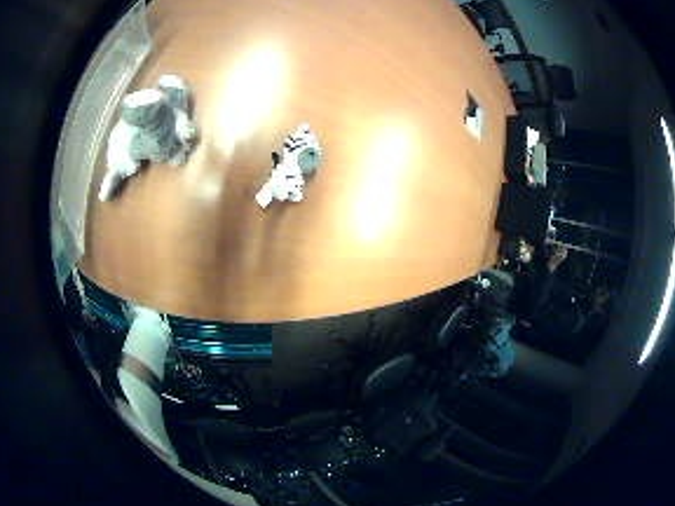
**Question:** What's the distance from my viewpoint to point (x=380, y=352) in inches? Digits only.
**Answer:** 79

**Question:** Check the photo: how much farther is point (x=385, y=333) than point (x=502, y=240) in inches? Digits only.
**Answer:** 38

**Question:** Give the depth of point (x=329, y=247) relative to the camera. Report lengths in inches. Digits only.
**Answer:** 13

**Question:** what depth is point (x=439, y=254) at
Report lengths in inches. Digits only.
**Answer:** 21

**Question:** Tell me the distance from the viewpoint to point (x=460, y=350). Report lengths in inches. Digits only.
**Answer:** 66

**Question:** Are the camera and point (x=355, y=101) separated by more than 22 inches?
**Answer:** no

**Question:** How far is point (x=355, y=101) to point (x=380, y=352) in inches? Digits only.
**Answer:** 93

